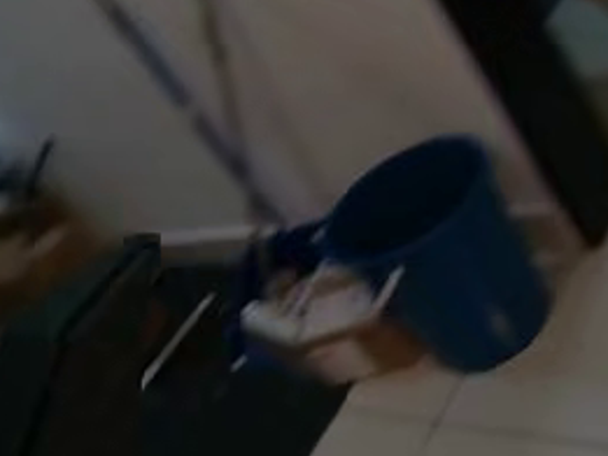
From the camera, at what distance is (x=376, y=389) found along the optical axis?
1377 millimetres

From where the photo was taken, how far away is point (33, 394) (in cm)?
8.2

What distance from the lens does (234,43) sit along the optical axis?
4.592 ft

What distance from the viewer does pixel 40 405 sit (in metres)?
0.081
